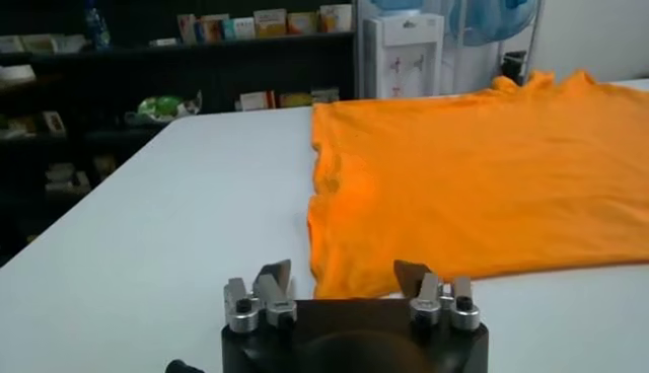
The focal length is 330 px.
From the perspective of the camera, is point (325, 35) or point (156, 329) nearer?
point (156, 329)

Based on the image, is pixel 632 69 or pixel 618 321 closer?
pixel 618 321

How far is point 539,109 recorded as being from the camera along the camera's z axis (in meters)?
0.506

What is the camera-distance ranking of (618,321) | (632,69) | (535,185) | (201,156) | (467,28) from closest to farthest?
1. (618,321)
2. (535,185)
3. (201,156)
4. (467,28)
5. (632,69)

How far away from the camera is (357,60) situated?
1.730 metres

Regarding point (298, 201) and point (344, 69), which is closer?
point (298, 201)

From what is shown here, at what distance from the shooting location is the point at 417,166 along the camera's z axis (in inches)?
14.59

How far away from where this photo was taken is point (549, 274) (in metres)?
0.220

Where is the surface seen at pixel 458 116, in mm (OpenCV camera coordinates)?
(201, -112, 508)

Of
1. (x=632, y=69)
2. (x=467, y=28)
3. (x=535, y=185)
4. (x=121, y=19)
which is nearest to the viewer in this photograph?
(x=535, y=185)

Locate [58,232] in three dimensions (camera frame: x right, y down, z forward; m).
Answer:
(-0.253, 0.040, 0.310)

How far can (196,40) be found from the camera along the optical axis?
1.675 m

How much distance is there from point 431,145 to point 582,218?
0.617ft

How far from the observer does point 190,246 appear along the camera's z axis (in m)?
0.276

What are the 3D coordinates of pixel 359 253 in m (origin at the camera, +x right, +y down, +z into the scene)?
(0.024, 0.048, 0.251)

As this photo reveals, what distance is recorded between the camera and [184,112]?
1626mm

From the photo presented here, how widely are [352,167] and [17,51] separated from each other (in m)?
2.128

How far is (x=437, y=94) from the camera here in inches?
61.30

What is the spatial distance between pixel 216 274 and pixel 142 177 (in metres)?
0.224

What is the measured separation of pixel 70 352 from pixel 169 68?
6.164 ft

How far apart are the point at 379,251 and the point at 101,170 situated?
86.98 inches

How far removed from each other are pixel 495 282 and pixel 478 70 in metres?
1.965

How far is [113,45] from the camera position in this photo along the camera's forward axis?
172.7 centimetres
